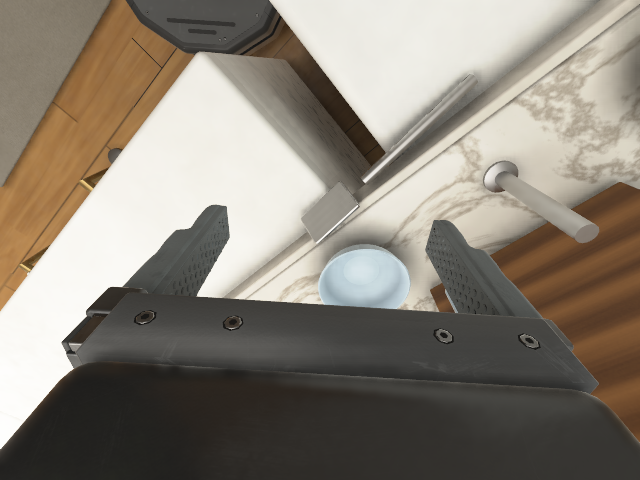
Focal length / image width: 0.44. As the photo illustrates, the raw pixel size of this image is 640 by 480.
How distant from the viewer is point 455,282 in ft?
0.42

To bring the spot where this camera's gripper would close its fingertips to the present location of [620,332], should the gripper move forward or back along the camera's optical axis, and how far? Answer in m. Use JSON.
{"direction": "forward", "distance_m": 0.129}

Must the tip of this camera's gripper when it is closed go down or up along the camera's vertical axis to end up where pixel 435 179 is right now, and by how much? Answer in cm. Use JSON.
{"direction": "up", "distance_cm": 7.8}

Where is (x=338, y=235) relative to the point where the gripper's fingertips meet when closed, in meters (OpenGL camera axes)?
(0.024, 0.001, -0.297)

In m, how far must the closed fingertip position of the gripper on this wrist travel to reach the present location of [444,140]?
0.30

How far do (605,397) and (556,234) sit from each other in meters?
0.22

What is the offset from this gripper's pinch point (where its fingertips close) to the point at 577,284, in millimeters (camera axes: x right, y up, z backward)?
(300, -59, -185)

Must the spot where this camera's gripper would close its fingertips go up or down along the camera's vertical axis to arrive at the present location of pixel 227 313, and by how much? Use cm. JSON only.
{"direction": "down", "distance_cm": 2.5}

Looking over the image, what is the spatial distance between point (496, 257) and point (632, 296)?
0.526 feet

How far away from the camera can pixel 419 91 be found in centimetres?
40.0

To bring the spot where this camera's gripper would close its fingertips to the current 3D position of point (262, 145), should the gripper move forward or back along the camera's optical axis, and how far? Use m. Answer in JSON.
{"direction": "forward", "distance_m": 0.268}

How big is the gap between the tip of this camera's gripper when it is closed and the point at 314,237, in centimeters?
28.6

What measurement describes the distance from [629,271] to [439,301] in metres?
0.22

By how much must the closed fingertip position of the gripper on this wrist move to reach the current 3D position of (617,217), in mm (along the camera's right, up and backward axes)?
(367, 22, -206)

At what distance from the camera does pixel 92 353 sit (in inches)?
2.39

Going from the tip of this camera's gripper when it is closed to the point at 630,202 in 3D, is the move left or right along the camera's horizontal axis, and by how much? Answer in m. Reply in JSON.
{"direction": "right", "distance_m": 0.385}

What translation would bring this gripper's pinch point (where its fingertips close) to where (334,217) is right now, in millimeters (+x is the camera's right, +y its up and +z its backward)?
(16, 27, -276)

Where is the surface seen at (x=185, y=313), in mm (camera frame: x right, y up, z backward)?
(-33, -18, -72)

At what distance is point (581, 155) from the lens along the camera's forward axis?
0.39m

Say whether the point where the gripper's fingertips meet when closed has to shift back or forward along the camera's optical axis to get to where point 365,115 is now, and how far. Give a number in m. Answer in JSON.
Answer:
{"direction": "forward", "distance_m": 0.257}
